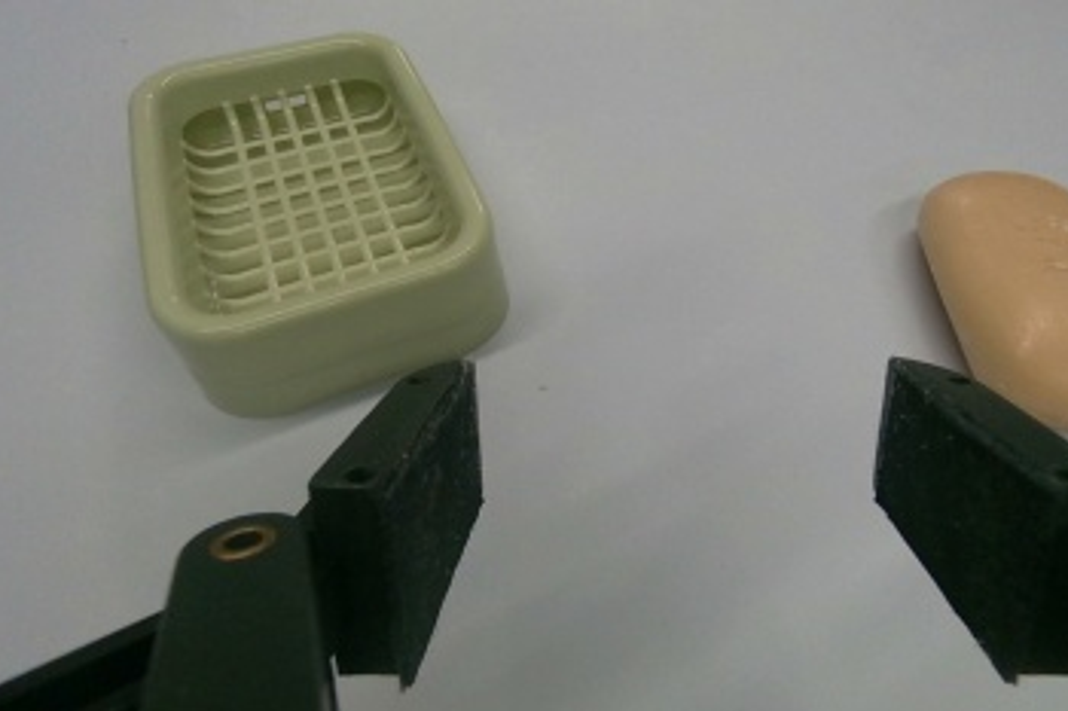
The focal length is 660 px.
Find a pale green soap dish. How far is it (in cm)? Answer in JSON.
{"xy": [288, 138], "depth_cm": 21.7}
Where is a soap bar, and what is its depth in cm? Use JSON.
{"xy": [1045, 291], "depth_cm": 17.6}
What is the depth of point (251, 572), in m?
0.062
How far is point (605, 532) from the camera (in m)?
0.160
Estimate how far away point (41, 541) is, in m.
0.154
